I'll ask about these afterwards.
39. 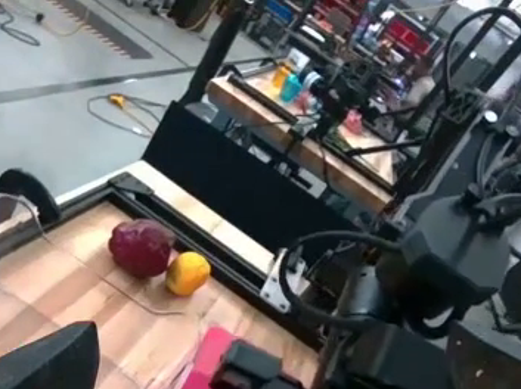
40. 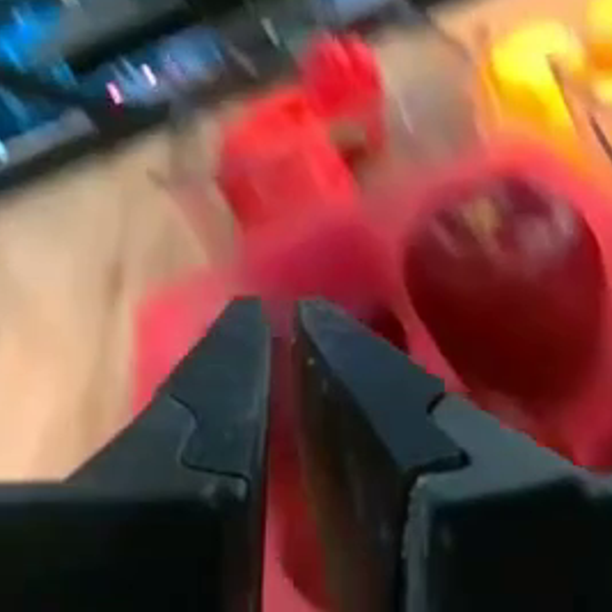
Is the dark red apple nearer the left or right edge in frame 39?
left
